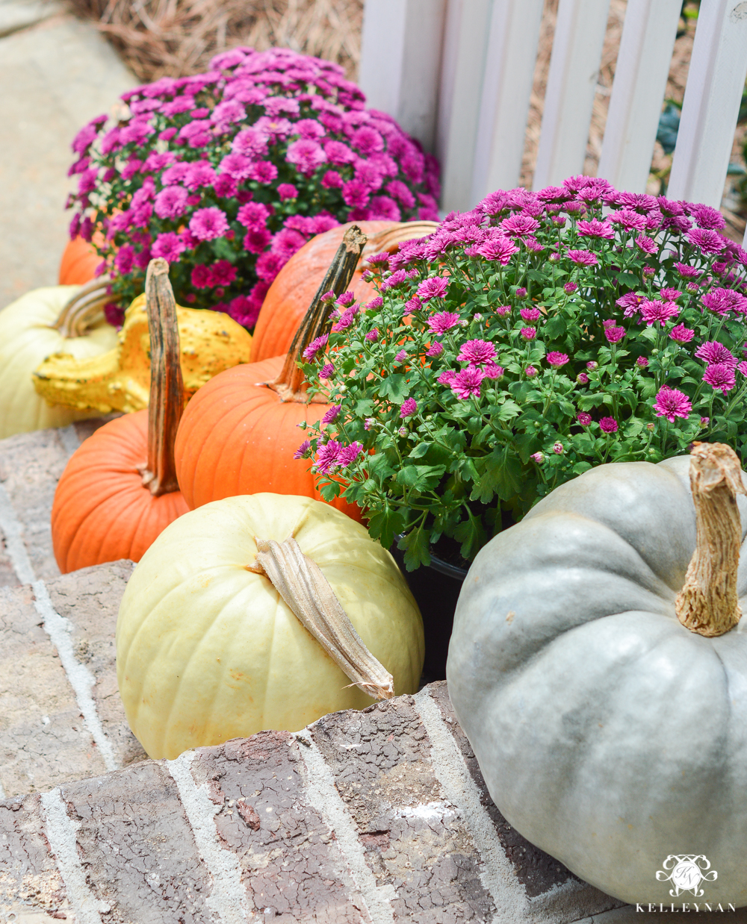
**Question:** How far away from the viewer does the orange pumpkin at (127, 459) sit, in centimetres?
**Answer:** The depth is 108.8 centimetres.

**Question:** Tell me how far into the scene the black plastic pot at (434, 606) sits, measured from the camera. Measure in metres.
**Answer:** The depth is 0.898 metres.

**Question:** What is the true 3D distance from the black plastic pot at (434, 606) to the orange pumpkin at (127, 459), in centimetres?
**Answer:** Just about 32.8 centimetres.

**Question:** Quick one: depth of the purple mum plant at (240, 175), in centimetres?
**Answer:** 113.8 centimetres, roughly.

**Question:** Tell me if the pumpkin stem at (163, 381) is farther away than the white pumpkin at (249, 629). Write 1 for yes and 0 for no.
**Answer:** 1

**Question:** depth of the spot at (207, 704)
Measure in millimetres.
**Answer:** Its depth is about 806 millimetres.

